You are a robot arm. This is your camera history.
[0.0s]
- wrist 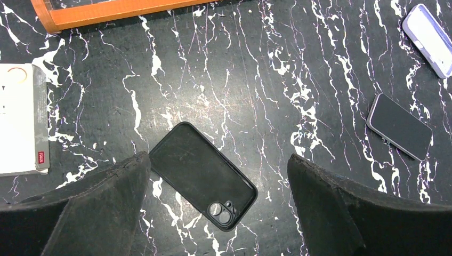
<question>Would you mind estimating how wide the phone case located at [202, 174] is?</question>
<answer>7.6cm</answer>
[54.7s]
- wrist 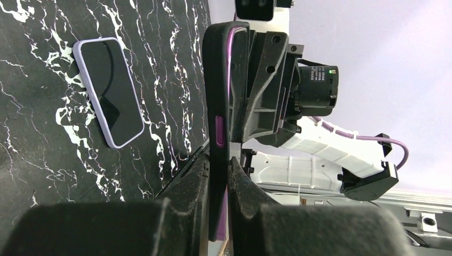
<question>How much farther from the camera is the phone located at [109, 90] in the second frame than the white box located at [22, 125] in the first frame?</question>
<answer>9.5cm</answer>
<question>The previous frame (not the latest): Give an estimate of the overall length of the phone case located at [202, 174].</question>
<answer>15.2cm</answer>
